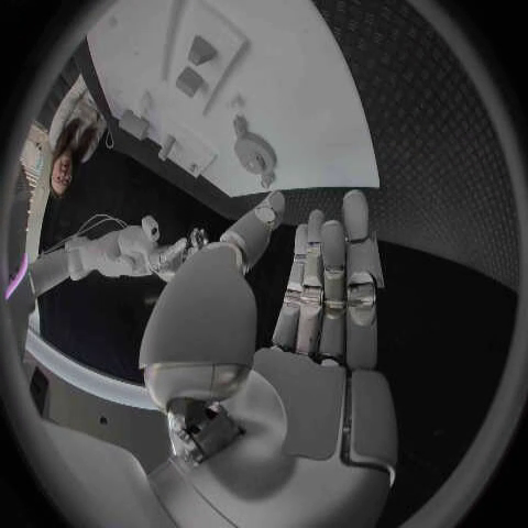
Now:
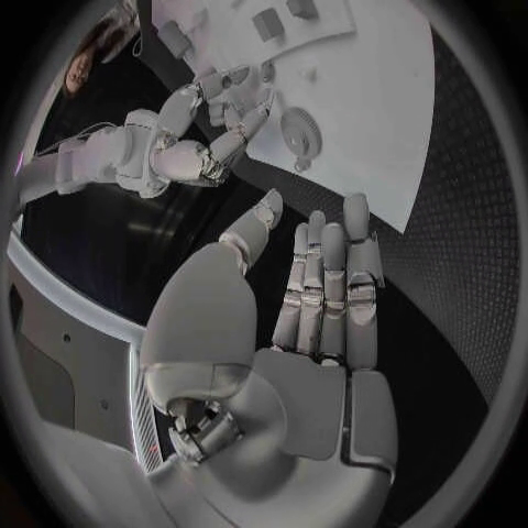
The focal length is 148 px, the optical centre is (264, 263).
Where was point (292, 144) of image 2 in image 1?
[250, 167]
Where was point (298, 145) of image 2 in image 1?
[256, 165]
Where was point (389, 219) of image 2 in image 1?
[361, 183]
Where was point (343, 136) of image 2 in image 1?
[287, 134]
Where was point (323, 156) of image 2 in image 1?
[281, 163]
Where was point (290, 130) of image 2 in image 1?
[244, 156]
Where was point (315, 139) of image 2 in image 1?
[266, 151]
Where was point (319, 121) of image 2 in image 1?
[263, 134]
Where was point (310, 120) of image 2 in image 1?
[256, 138]
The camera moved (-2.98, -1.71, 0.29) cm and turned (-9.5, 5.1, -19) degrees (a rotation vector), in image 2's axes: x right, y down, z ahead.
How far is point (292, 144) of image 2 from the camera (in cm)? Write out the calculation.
Match in image 1: (250, 167)
Lens distortion: too large to triangulate
Depth ≈ 16.9 cm
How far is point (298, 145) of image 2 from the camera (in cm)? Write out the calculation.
Match in image 1: (256, 165)
Lens distortion: too large to triangulate
Depth ≈ 16.1 cm
